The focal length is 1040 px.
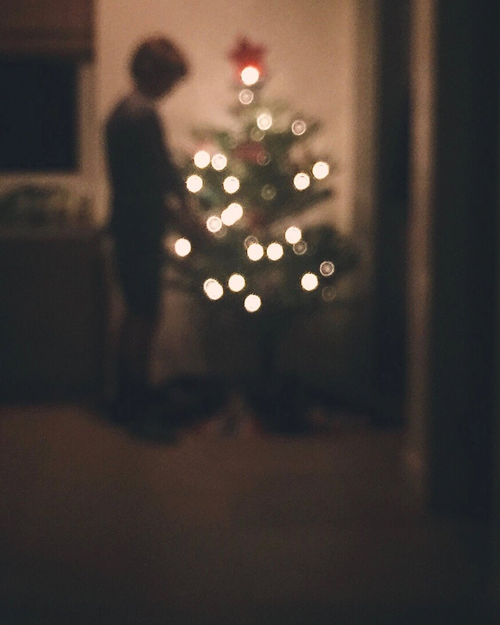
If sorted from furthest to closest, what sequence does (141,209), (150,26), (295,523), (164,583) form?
(150,26) → (141,209) → (295,523) → (164,583)

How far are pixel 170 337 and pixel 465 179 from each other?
2262 mm

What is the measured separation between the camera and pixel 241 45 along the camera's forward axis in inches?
171

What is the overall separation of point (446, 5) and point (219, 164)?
5.21 feet

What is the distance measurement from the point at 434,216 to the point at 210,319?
2.10 metres

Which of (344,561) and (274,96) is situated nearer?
(344,561)

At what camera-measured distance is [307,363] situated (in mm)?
4987

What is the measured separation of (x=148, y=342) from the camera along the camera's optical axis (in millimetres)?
4162

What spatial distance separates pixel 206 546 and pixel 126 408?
1581 millimetres

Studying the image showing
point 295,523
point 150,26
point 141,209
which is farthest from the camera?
point 150,26

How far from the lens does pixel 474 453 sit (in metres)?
3.01

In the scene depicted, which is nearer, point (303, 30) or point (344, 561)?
point (344, 561)

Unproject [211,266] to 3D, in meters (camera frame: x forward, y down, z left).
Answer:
(4.23, -0.19, 0.15)

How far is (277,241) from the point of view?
426cm

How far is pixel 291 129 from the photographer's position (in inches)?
172

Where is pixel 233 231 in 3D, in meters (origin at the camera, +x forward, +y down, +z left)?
(4.24, -0.33, 0.07)

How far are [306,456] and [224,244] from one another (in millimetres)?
986

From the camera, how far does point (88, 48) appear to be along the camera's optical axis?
15.8 feet

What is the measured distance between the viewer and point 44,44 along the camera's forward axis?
15.6 ft

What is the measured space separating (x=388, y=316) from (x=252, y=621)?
275 cm

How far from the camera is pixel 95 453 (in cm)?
372

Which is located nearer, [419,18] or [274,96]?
[419,18]

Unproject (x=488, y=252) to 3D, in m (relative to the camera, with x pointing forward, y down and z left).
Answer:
(2.95, -0.17, -0.67)
